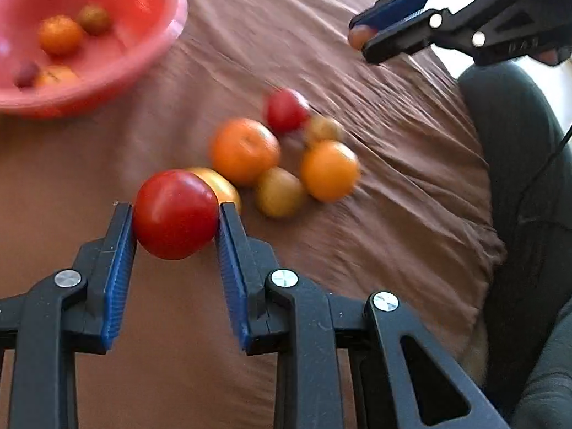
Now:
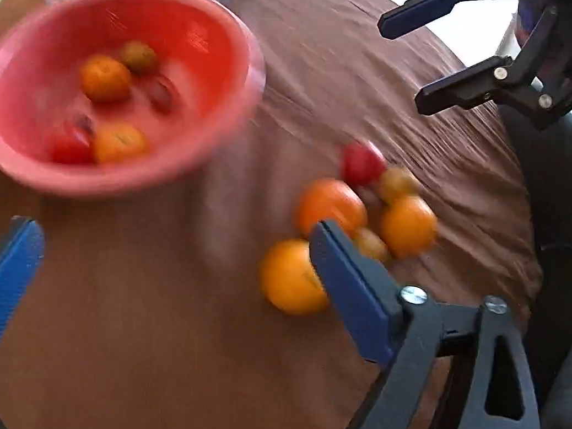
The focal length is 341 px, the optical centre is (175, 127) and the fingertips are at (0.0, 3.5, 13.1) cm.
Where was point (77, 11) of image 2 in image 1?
out of view
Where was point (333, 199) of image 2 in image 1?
[243, 133]
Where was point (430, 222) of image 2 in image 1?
[354, 170]
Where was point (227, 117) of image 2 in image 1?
[143, 54]
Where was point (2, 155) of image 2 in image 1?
out of view
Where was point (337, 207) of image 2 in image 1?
[246, 140]
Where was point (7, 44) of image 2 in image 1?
out of view
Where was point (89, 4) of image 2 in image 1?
out of view
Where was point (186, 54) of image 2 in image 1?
[132, 14]
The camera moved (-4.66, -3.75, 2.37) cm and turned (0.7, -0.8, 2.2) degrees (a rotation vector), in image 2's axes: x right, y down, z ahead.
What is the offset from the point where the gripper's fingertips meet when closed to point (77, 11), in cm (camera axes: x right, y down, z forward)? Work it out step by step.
In image 1: out of view, so can't triangulate
Depth ~ 27.2 cm
Right of the camera ~ -8.3 cm
Down from the camera ~ -10.0 cm
Offset = (right, down, depth) - fingertips = (-8.3, -10.0, 27.2) - (0.0, 3.5, 13.1) = (-8.3, -13.5, 14.1) cm
If I closed now, would that point be between the fingertips? no
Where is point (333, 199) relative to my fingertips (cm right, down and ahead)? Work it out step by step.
In image 1: (243, 133)
Lens distortion: too large to triangulate
Depth ~ 17.3 cm
Right of the camera ~ 8.9 cm
Down from the camera ~ 4.0 cm
Offset = (right, down, depth) - fingertips = (8.9, 4.0, 17.3) - (0.0, 3.5, 13.1) = (8.9, 0.5, 4.2) cm
If I closed now, would that point be between the fingertips? no
